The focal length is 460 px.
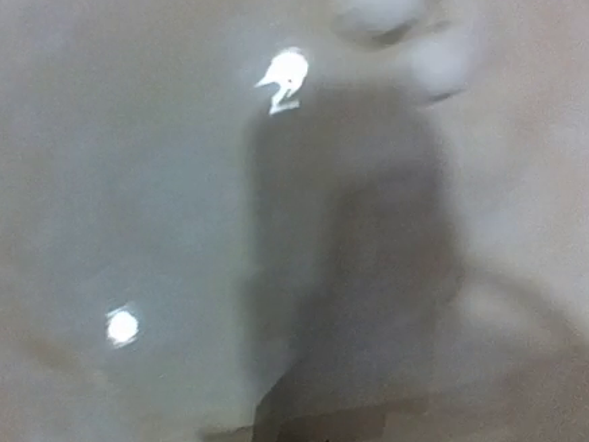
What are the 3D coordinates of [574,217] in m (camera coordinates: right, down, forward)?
(0.060, -0.001, 0.086)

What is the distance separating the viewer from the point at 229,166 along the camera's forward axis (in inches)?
3.44

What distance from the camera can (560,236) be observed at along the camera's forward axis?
3.42 inches

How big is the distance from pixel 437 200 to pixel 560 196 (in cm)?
2.8

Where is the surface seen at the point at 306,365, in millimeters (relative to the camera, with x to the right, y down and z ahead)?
(3, 31, 94)

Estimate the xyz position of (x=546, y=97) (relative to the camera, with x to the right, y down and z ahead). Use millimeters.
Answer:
(51, -25, 82)

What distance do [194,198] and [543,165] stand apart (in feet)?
0.23

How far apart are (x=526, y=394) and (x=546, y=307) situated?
2.2 centimetres

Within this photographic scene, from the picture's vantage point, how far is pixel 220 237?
9.0cm

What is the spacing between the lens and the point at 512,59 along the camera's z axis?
0.08 meters

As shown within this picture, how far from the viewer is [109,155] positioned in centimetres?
8.8

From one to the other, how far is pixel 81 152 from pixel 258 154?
0.04 m

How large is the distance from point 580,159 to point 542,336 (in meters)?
0.04

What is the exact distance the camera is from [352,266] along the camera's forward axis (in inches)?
3.54

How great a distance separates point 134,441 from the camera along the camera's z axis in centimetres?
10.1

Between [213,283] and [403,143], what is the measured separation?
0.153ft

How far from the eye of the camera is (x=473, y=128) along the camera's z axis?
0.275 ft

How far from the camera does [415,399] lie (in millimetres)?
95
